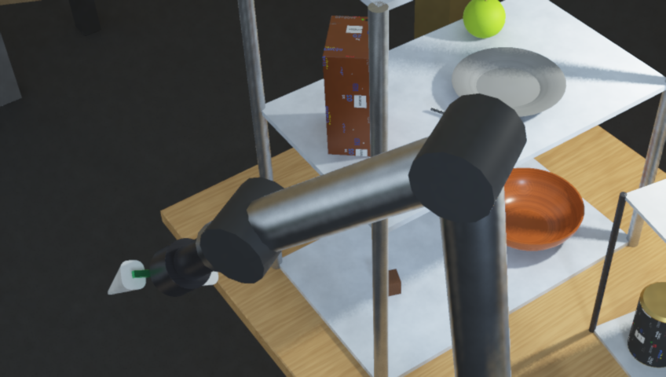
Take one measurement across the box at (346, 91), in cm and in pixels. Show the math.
True span ≈ 17.8 cm
Opposite edges: (345, 16), (347, 154)
Span in pixels = √((347 - 345)² + (154 - 16)²) = 138 px
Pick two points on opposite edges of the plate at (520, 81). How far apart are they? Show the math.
True span ≈ 15.3 cm
Opposite edges: (460, 61), (562, 96)
Span in pixels = √((562 - 460)² + (96 - 61)²) = 108 px
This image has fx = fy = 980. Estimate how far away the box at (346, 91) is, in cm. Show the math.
Depth = focal length × true span / span in pixels = 980 × 17.8 / 138 = 126.4 cm
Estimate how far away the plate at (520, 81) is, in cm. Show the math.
Depth = focal length × true span / span in pixels = 980 × 15.3 / 108 = 138.8 cm
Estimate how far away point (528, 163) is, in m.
1.726
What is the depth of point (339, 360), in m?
1.449
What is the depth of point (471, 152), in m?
0.786
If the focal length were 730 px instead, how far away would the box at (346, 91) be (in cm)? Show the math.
Depth = focal length × true span / span in pixels = 730 × 17.8 / 138 = 94.2 cm
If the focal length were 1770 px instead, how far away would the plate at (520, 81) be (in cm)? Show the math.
Depth = focal length × true span / span in pixels = 1770 × 15.3 / 108 = 250.8 cm
